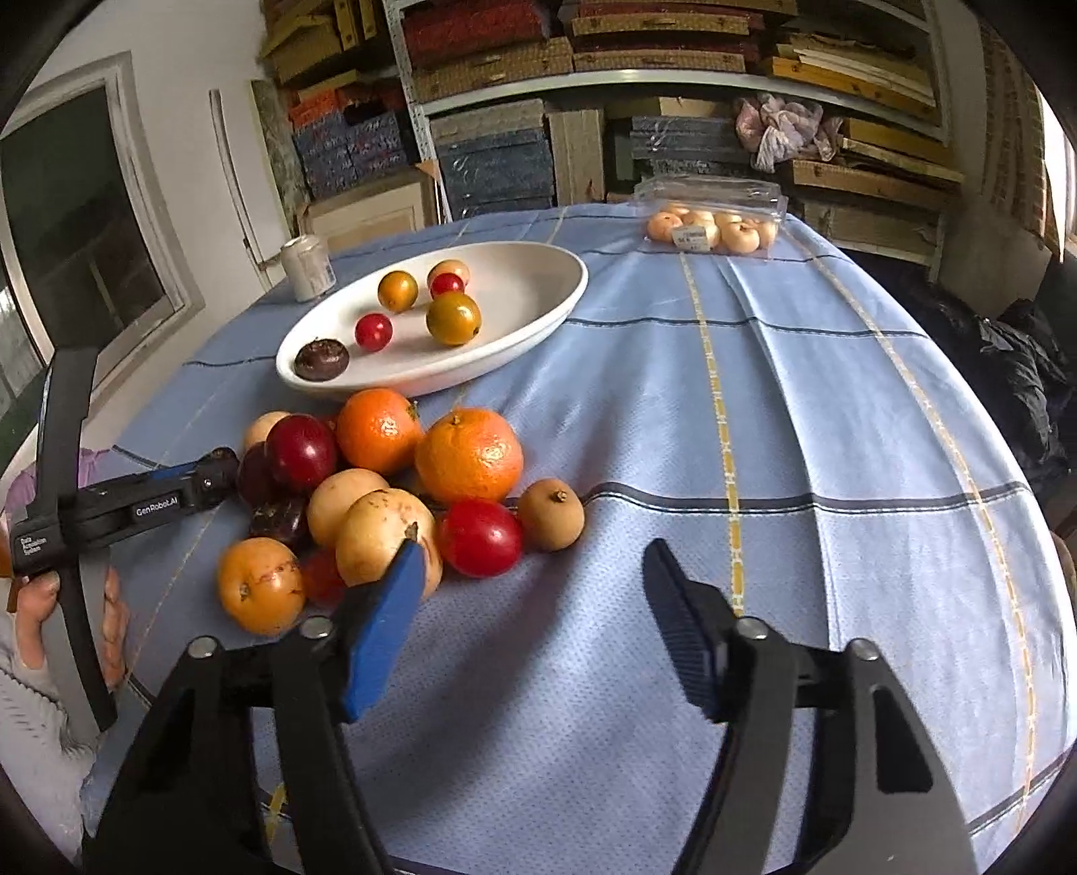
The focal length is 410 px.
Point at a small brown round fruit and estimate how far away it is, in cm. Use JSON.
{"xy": [547, 509], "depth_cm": 15.4}
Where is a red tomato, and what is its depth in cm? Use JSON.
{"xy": [480, 536], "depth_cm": 14.8}
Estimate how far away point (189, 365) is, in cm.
41.6
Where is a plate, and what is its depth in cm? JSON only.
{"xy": [525, 290], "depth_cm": 34.2}
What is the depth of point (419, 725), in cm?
11.8
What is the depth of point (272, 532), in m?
0.169
